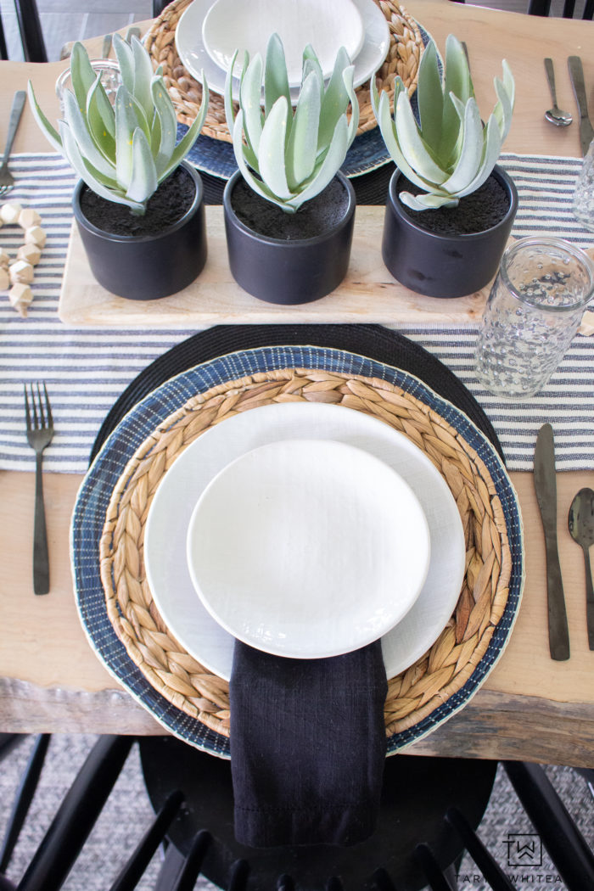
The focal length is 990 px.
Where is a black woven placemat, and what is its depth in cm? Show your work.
Location: (300, 335)
Edge pixels: (126, 389), (443, 363)
Size in the image = √((443 - 126)² + (389 - 363)²) = 318 px
True size ≈ 29.9 cm
Depth = focal length × true size / size in the image = 990 × 29.9 / 318 = 93.1 cm
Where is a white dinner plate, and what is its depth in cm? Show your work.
Location: (277, 429)
Edge pixels: (147, 523), (460, 526)
Size in the image = √((460 - 147)² + (526 - 523)²) = 313 px
True size ≈ 25.8 cm
Depth = focal length × true size / size in the image = 990 × 25.8 / 313 = 81.6 cm
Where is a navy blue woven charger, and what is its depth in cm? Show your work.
Location: (232, 368)
Edge pixels: (75, 553), (470, 396)
Size in the image = √((470 - 75)² + (553 - 396)²) = 425 px
True size ≈ 37.5 cm
Depth = focal length × true size / size in the image = 990 × 37.5 / 425 = 87.4 cm
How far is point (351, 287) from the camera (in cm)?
88.7
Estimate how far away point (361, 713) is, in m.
0.743
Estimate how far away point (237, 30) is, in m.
1.029
